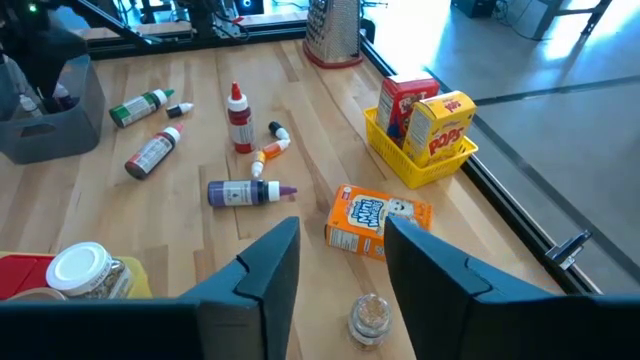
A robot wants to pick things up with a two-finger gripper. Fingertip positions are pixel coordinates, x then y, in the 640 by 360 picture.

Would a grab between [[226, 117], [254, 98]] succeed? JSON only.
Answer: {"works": true}

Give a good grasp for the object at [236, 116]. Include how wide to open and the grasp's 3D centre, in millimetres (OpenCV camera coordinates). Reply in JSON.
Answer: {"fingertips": [[212, 104], [263, 106]], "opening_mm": 76, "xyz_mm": [-118, -105, 480]}

